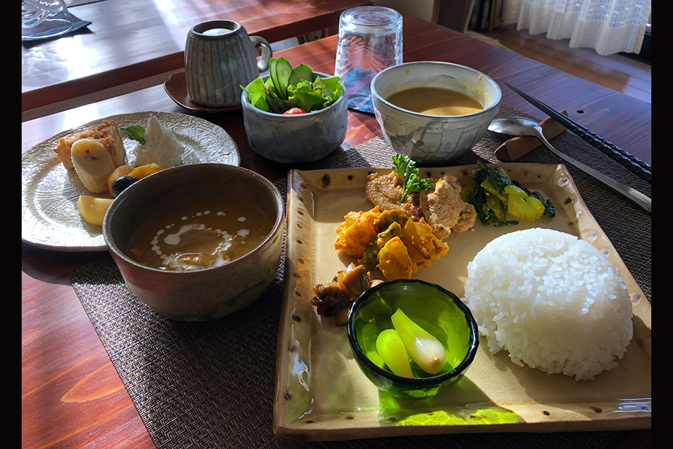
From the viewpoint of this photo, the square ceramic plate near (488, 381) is 334 mm away.
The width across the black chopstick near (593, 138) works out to 8 mm.
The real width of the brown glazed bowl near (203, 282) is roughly 110 mm.
